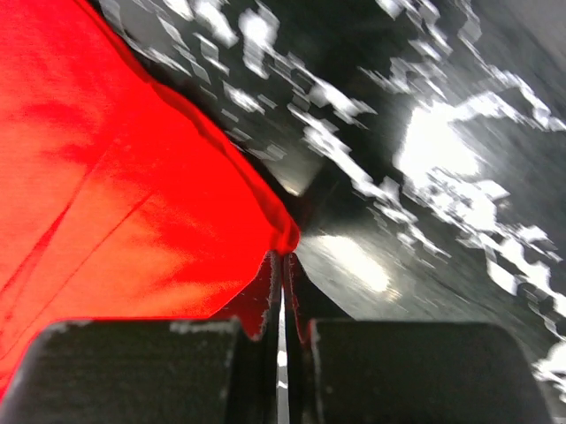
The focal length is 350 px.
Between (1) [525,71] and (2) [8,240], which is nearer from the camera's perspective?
(1) [525,71]

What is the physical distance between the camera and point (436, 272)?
0.155 metres

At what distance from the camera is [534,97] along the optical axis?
0.392 feet

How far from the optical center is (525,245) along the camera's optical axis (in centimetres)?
14.1

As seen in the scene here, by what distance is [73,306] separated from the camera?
0.646ft

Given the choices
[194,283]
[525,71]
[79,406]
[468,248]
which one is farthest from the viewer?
[194,283]

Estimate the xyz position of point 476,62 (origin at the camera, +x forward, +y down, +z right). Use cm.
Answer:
(11.9, -5.3, 6.6)

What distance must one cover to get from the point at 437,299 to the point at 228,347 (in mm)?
150

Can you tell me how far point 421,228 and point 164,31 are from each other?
0.134 meters

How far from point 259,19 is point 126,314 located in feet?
0.531

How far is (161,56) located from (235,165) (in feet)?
0.178

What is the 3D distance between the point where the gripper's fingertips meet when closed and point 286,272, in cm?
3.1

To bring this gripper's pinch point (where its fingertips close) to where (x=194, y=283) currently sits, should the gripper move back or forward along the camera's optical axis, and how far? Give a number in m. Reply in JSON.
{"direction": "forward", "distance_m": 0.023}

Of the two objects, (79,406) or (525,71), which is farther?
(525,71)

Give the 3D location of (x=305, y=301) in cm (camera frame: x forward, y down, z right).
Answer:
(9.1, 2.3, 0.5)

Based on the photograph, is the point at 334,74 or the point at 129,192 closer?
the point at 334,74

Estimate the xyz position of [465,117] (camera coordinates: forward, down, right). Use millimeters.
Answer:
(127, -36, 66)

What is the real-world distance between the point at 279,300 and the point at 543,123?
11.3 centimetres

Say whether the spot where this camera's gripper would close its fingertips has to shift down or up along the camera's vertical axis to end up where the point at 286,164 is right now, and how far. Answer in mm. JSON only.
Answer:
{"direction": "up", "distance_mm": 41}

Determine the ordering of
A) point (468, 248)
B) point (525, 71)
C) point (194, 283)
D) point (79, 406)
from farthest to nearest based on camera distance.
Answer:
point (194, 283) → point (468, 248) → point (525, 71) → point (79, 406)

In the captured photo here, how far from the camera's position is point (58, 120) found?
159 millimetres

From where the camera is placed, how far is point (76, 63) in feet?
0.485

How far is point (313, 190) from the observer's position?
0.500 feet

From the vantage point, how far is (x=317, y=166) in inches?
5.80

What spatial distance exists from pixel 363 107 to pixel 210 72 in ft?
0.209

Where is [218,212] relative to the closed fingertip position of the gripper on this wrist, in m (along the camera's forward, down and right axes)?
(0.005, -0.021, -0.028)

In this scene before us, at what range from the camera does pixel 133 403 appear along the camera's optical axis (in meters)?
0.029
